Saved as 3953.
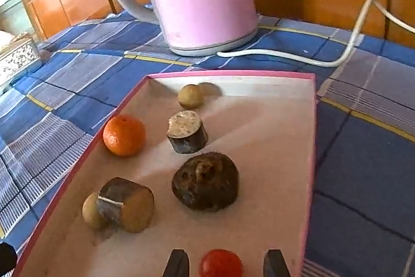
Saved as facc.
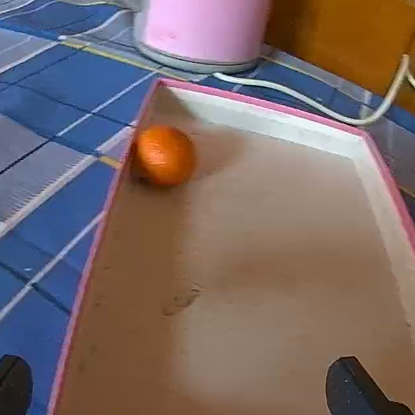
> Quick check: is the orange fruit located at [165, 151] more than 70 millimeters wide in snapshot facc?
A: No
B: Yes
A
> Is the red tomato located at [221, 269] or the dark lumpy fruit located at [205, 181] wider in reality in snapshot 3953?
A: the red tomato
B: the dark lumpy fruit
B
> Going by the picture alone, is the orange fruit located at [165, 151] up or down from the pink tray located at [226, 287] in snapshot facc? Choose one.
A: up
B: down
A
